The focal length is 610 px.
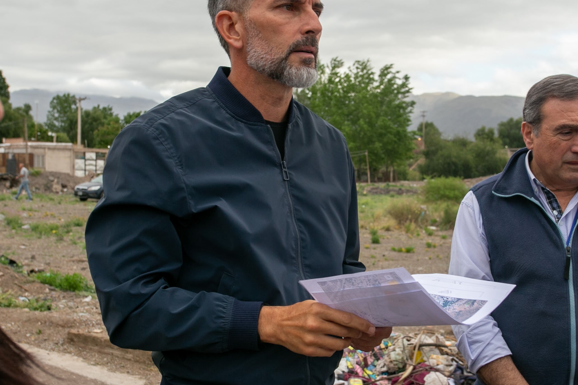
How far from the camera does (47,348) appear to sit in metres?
6.33

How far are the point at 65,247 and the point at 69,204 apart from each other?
13.4 m

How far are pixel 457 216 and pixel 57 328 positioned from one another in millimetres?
5468

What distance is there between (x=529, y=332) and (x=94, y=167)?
50.0 meters

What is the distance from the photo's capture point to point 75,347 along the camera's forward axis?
642 centimetres

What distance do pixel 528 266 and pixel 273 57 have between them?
4.74 feet

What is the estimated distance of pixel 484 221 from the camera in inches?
113

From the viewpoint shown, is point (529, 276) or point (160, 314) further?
point (529, 276)

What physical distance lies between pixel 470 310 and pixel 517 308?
981 millimetres

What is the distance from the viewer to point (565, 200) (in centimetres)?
291

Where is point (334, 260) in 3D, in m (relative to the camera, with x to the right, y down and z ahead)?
(0.16, 0.24, 2.16)

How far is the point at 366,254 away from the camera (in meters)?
14.1

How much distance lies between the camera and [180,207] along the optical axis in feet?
6.26

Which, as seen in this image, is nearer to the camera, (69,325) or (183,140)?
(183,140)

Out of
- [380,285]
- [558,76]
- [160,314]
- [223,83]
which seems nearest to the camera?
[380,285]

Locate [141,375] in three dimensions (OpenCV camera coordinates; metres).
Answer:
(-1.41, 1.74, 5.86)

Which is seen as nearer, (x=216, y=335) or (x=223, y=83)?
(x=216, y=335)

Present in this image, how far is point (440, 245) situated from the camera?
15994 millimetres

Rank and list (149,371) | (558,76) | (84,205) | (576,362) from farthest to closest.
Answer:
(84,205), (149,371), (558,76), (576,362)

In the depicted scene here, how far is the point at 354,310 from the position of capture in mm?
1723

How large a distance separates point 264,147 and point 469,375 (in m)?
4.09

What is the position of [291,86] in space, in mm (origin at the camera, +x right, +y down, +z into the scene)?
(9, -389, 2241)

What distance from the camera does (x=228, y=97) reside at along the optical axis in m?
2.17
